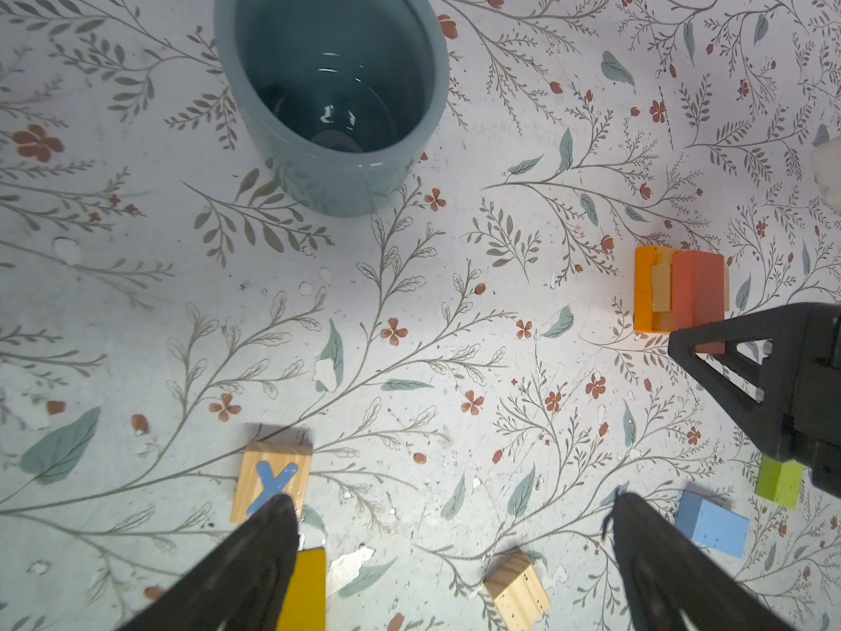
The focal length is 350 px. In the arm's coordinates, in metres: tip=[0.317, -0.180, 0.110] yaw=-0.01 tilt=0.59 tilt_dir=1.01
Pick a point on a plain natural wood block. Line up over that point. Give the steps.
Plain natural wood block: pixel (514, 588)
Where the gripper would land: (389, 416)
Offset right in the image ≈ 0.072 m
Offset up in the image ≈ -0.096 m
Image right, in the arm's axes = (cos(yaw), sin(yaw)) = (cos(-0.01), sin(-0.01)) = (1.000, -0.010)
Image up, in the arm's axes = (-sin(yaw), cos(yaw)) = (0.010, 1.000)
Move = offset right × image right + offset up × image up = 0.072 × (1.000, -0.010) + (-0.096) × (0.010, 1.000) = (0.071, -0.097) m
Target = tip + move = (0.317, -0.180) + (0.071, -0.097) = (0.388, -0.277) m
Length of the move = √(0.071² + (-0.097)²) = 0.120 m
Lined up to begin with (within 0.02 m)? 0.120 ≥ 0.02, so no
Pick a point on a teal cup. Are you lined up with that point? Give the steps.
Teal cup: pixel (336, 69)
Where the gripper would land: (389, 416)
Offset right in the image ≈ -0.030 m
Offset up in the image ≈ 0.168 m
Image right, in the arm's axes = (cos(yaw), sin(yaw)) = (cos(-0.01), sin(-0.01)) = (1.000, -0.010)
Image up, in the arm's axes = (-sin(yaw), cos(yaw)) = (0.010, 1.000)
Move = offset right × image right + offset up × image up = -0.030 × (1.000, -0.010) + 0.168 × (0.010, 1.000) = (-0.028, 0.168) m
Target = tip + move = (0.317, -0.180) + (-0.028, 0.168) = (0.289, -0.012) m
Length of the move = √((-0.028)² + 0.168²) = 0.170 m
Lined up (within 0.02 m)? 0.170 ≥ 0.02, so no
